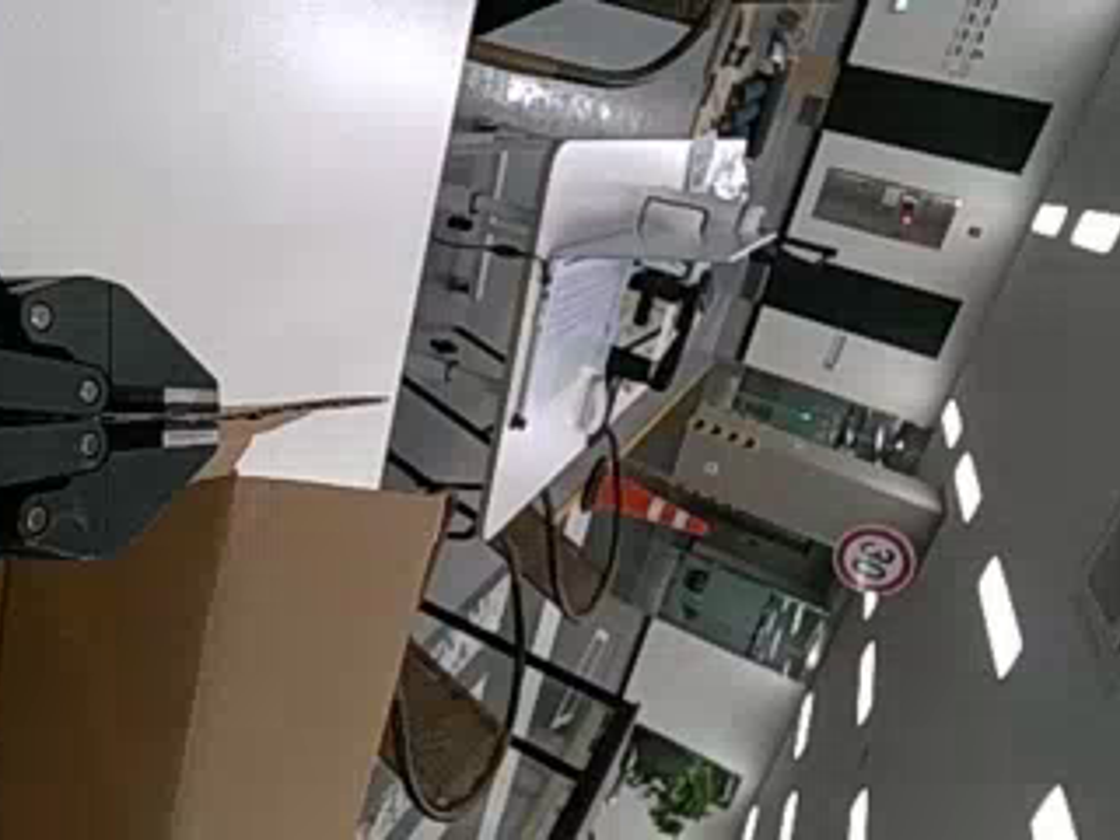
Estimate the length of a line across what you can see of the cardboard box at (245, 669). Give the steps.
Actual size ≈ 14.3 cm
Opposite edges: (1, 649), (392, 681)
Apparent size = √((392 - 1)² + (681 - 649)²) = 392 px
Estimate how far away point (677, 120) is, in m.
4.104
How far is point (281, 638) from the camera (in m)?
0.260
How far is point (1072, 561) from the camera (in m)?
4.169
